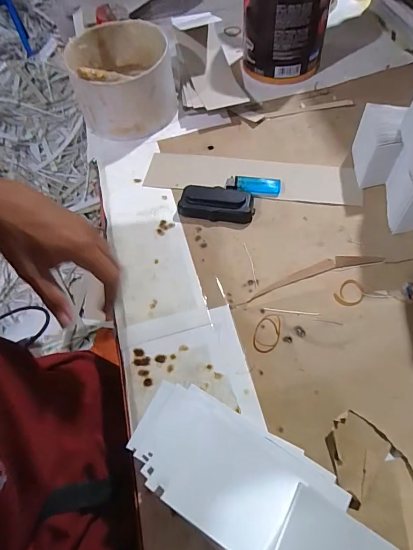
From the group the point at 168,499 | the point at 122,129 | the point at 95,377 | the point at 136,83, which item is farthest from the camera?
the point at 122,129

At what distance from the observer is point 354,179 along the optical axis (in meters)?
0.538

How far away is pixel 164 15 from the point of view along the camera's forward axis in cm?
82.8

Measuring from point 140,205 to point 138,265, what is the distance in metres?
0.109

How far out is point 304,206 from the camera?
0.520 meters

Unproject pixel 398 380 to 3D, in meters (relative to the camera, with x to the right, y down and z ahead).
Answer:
(0.209, 0.115, 0.386)

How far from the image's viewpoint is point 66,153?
1.528 m

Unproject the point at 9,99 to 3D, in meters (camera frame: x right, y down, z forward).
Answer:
(-0.896, -0.798, 1.616)

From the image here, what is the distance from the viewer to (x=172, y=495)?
281 millimetres

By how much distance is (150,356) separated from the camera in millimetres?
420

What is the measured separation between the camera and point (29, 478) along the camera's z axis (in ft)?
1.116

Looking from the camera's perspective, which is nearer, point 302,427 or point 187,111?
point 302,427

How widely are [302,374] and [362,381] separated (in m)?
0.063

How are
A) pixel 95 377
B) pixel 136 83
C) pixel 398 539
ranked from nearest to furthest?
pixel 398 539
pixel 95 377
pixel 136 83

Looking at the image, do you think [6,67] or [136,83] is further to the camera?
[6,67]

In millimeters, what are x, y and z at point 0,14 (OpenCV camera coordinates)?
(-1231, -1558, 2122)

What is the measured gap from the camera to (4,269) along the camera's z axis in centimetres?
134.4

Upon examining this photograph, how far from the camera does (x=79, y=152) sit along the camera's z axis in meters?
1.534

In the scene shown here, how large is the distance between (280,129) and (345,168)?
0.134m

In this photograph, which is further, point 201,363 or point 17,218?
point 201,363

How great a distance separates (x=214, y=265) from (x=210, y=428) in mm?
209

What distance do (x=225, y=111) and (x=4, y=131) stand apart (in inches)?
50.31

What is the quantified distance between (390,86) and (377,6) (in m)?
0.289
